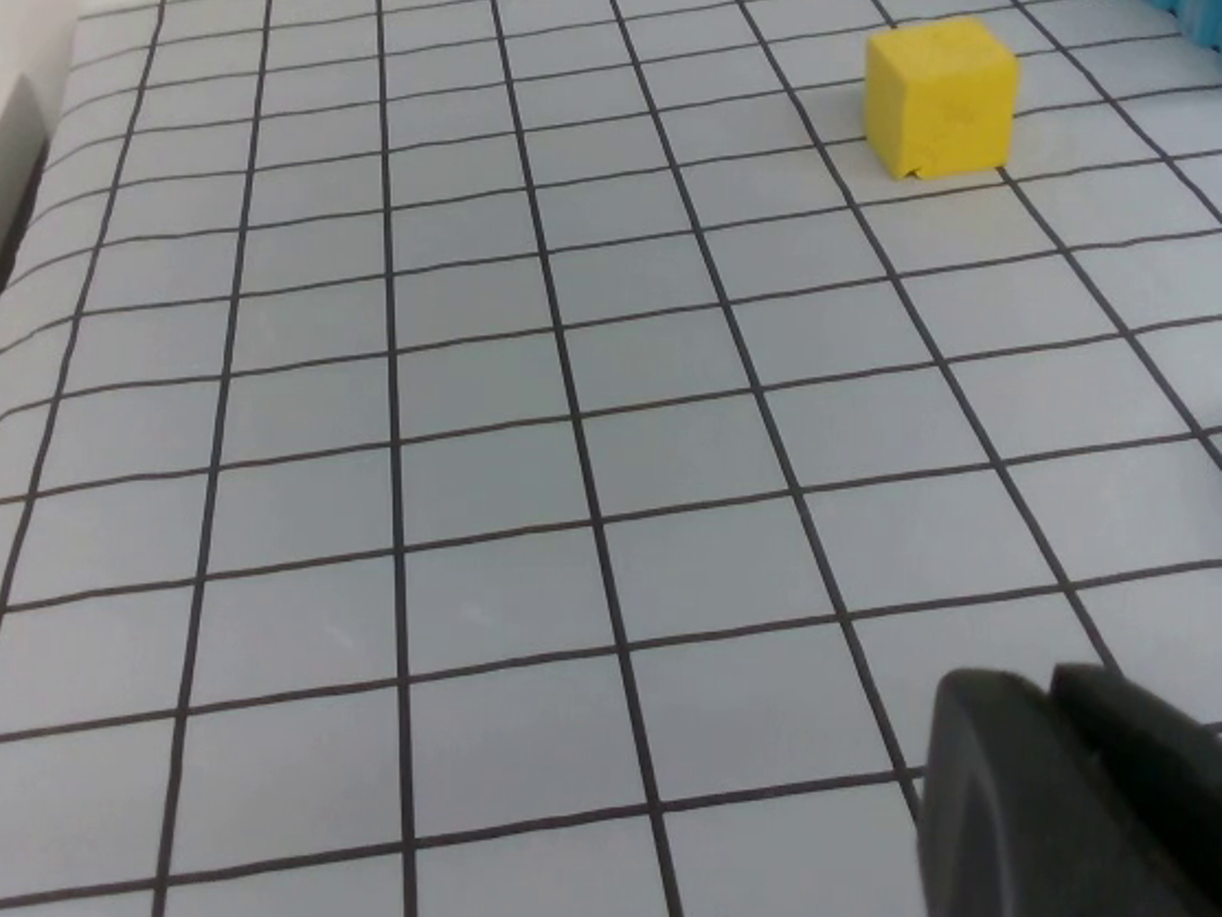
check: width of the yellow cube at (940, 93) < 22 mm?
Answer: no
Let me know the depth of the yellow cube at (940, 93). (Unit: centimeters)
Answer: 40.1 cm
